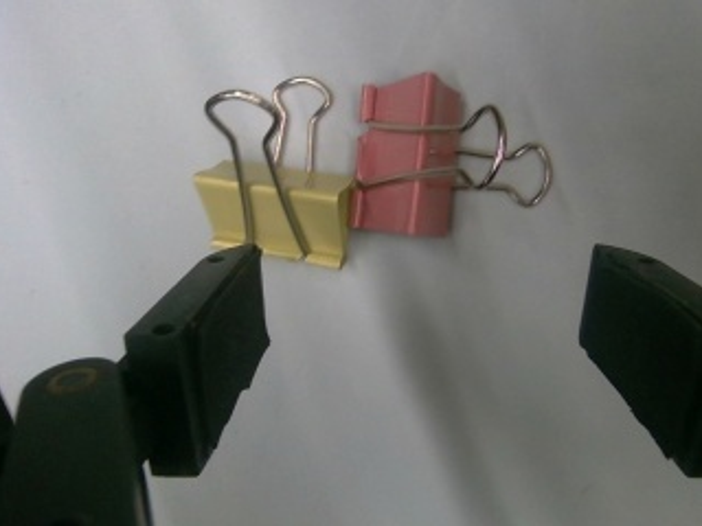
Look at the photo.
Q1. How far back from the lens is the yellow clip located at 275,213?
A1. 0.134 meters

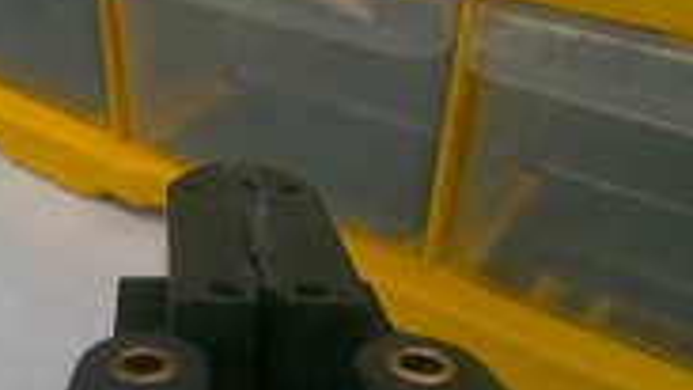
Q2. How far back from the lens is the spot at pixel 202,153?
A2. 0.271 meters

